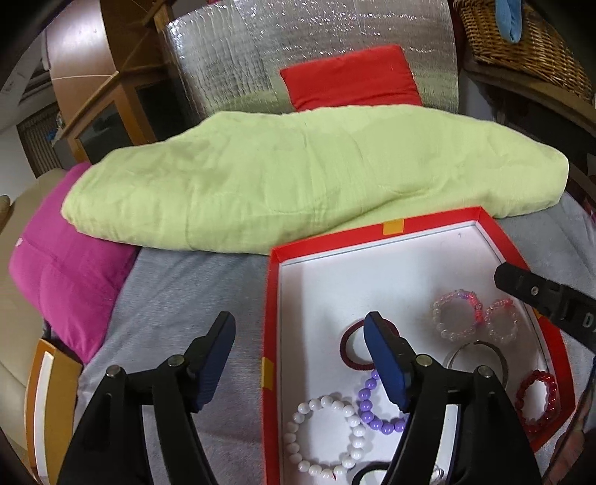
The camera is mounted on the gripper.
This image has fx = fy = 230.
The image puts the red pillow located at (353, 76) at a depth of 20.2 inches.
The range from the camera to the white floor located at (391, 269) is 8.7 inches.
In terms of distance to the camera, between point (443, 331) and the folded light green quilt located at (298, 174) the larger belongs to the folded light green quilt located at (298, 174).
Point (241, 361) has a depth from the camera of 7.8 inches.
